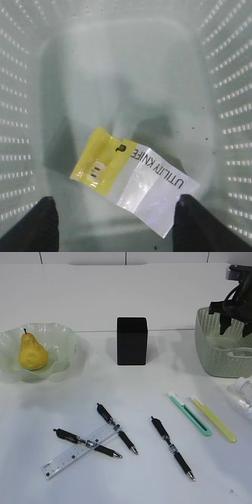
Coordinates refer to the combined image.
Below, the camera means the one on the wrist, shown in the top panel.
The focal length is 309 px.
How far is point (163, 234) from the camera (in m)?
0.187
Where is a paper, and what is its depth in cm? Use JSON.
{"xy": [134, 180], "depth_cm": 18.8}
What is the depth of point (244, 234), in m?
0.186
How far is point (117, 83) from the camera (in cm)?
22.2
